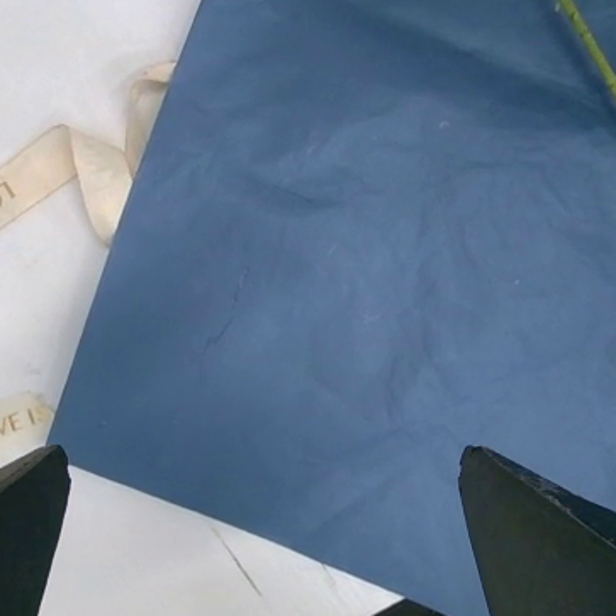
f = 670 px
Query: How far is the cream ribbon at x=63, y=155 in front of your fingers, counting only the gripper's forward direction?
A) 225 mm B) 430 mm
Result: A) 225 mm
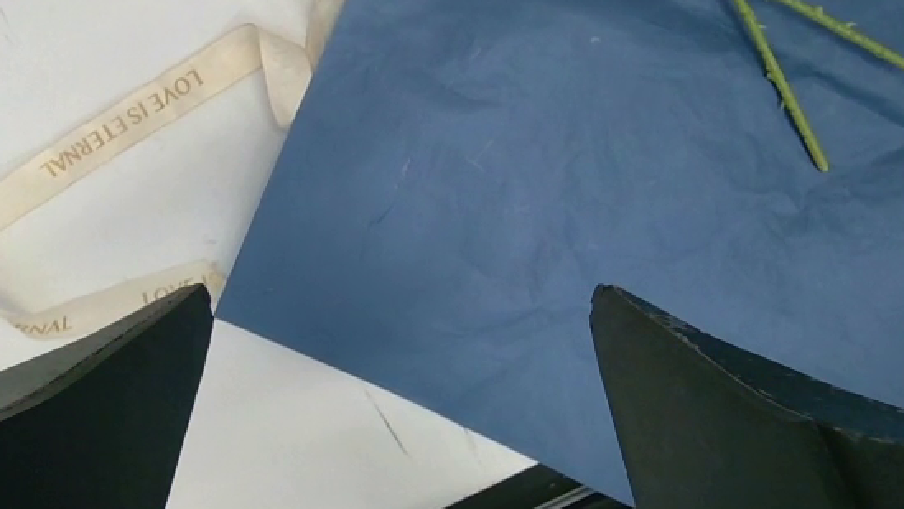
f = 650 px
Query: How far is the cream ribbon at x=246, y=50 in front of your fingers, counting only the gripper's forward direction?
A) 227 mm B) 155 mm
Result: A) 227 mm
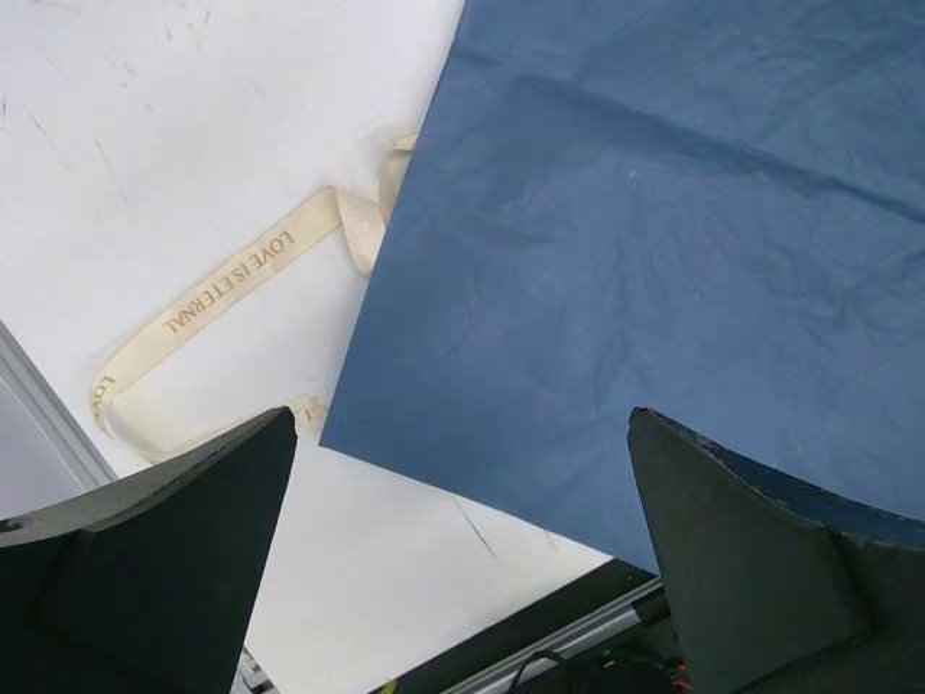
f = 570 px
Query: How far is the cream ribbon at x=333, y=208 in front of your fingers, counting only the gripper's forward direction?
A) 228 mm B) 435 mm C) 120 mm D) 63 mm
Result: A) 228 mm
